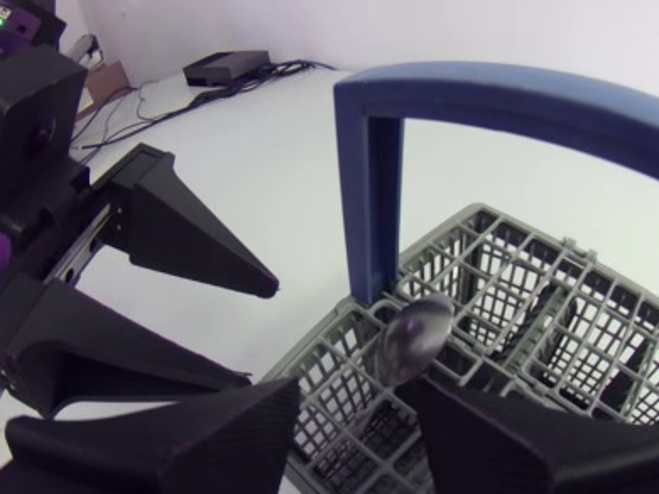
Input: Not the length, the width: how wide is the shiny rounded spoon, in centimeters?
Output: 2.2 cm
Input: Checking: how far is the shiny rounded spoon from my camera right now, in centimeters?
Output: 14.0 cm
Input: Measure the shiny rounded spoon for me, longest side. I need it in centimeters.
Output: 4.0 cm
